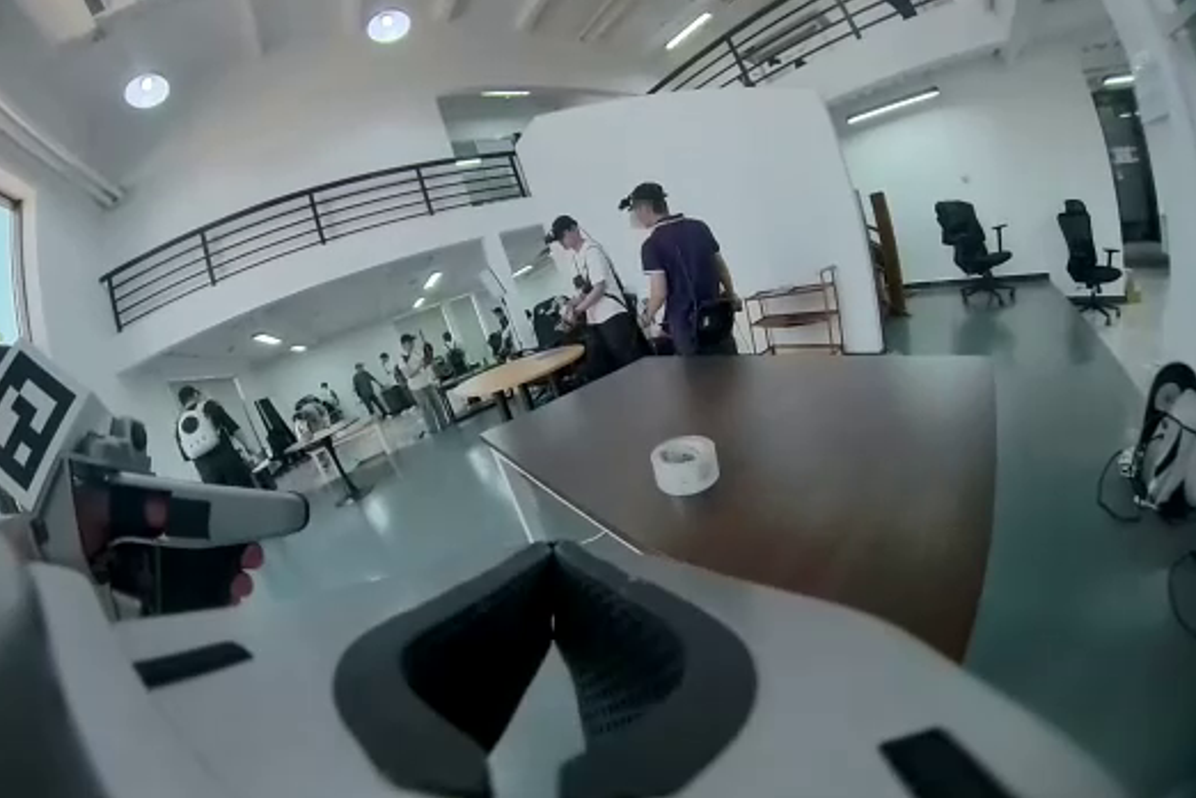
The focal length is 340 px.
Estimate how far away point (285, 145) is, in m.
3.57
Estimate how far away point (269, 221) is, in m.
3.51
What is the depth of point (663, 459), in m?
0.61
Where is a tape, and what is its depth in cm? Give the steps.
Position in the image: (686, 466)
Endpoints: (654, 466), (718, 466)
Size in the image = 718 - 654 = 64 px
Physical size ~ 10.8 cm
Depth = focal length * physical size / size in the image = 340 * 10.8 / 64 = 57.4 cm
